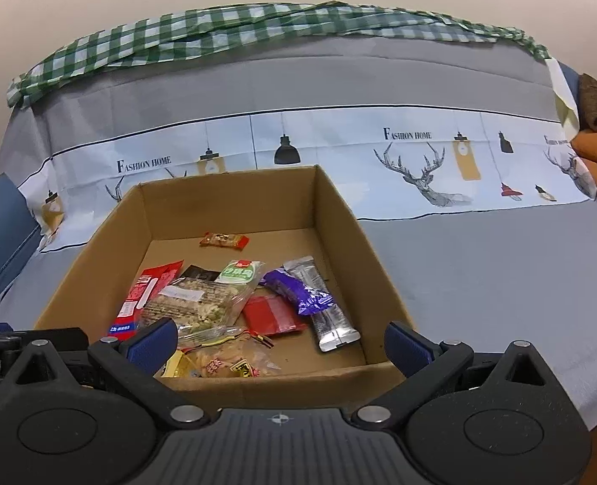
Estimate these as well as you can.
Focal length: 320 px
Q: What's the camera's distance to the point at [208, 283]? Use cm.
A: 31.3 cm
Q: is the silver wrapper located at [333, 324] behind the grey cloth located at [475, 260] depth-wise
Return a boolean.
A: False
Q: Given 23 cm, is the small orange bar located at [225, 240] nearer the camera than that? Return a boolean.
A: False
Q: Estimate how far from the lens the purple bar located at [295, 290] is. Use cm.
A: 32.1 cm
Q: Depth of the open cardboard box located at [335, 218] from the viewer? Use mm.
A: 380 mm
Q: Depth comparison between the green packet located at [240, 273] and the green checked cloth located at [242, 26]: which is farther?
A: The green checked cloth
